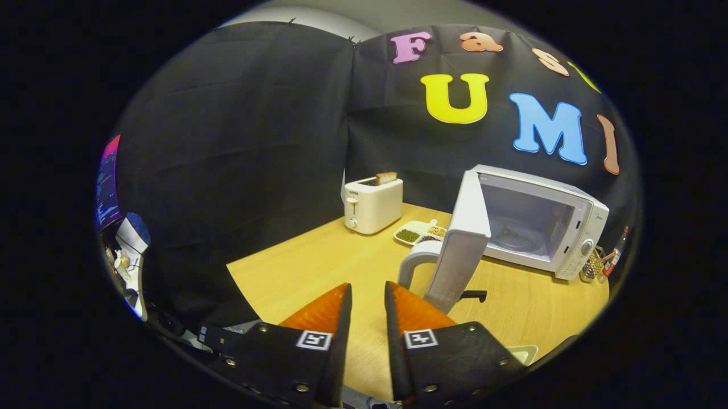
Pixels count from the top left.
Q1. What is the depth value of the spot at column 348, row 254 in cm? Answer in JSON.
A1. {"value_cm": 45.5}

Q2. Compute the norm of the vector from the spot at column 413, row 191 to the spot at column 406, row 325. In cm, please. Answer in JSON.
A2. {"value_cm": 77.6}

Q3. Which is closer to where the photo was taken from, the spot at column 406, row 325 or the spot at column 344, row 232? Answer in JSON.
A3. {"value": "spot at column 406, row 325"}

